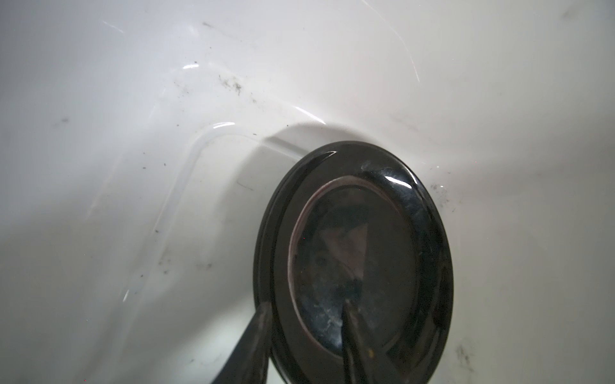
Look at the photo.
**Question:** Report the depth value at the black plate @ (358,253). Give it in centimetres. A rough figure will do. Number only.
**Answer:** 14

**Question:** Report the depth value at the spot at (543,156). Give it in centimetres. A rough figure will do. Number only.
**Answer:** 15

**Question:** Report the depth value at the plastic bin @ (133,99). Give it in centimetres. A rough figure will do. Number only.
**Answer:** 11

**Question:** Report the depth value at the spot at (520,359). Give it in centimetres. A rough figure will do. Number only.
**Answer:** 15

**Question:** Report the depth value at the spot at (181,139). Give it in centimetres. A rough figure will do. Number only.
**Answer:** 12

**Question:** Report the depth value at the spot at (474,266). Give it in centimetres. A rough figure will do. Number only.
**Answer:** 18

